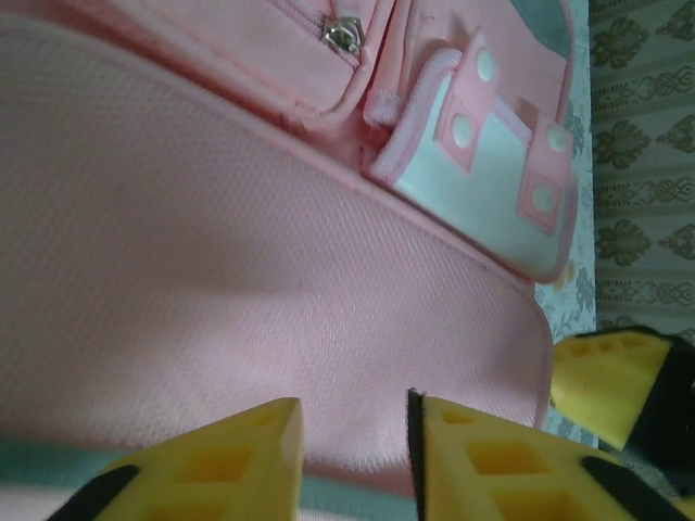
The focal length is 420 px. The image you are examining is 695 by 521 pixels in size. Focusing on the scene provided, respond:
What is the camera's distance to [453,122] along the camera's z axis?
16.8cm

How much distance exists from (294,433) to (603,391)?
171 millimetres

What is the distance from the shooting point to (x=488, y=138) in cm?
18.5

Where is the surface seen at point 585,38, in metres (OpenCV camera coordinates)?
(0.315, -0.299, 0.562)

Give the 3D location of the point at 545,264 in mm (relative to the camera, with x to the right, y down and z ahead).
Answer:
(97, 2, 209)

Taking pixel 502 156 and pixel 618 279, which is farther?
pixel 618 279

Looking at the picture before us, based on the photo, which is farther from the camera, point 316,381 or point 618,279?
point 618,279

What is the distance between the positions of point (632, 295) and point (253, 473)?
688 mm

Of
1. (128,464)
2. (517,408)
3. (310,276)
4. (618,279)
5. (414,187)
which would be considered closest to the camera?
(128,464)

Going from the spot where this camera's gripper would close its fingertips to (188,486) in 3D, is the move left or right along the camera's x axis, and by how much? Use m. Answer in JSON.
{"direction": "left", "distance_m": 0.025}

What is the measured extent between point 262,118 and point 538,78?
0.506 feet

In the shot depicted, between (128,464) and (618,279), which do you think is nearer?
(128,464)

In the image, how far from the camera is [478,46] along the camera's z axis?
175 millimetres

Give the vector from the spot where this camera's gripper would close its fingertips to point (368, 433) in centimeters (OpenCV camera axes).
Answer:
(0.4, 2.5, 5.2)

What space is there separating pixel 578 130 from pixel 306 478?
1.859ft

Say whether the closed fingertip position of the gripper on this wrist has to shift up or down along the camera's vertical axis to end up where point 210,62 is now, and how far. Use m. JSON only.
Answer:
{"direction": "up", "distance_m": 0.090}

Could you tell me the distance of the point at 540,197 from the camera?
20.5 centimetres

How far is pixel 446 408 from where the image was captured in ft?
0.272

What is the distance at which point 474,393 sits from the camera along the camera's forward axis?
17.0 centimetres

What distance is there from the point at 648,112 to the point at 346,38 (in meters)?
0.610

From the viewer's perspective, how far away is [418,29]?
0.164 meters

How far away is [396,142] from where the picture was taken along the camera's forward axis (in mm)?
151

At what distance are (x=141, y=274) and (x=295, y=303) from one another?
4.5 cm

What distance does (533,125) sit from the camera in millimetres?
208

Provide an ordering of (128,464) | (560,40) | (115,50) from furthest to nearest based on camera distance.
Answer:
(560,40) > (115,50) > (128,464)

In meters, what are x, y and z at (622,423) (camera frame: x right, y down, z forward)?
(0.125, 0.075, 0.192)

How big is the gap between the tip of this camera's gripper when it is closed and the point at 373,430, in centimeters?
5.9
